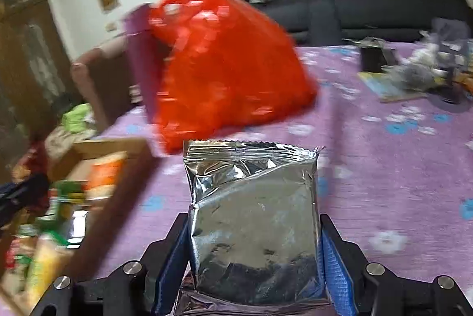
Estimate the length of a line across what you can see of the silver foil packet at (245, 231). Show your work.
Physical size ≈ 5.6 cm
Opposite edges: (188, 236), (320, 225)
Size in the image = √((320 - 188)² + (236 - 225)²) = 132 px
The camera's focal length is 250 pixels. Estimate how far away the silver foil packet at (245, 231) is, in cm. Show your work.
Depth = focal length · physical size / size in the image = 250 · 5.6 / 132 = 10.6 cm
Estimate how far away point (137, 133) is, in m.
0.441
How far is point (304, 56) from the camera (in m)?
0.553
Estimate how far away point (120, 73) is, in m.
1.310
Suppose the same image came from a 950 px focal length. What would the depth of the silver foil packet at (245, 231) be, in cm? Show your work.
Depth = focal length · physical size / size in the image = 950 · 5.6 / 132 = 40.3 cm
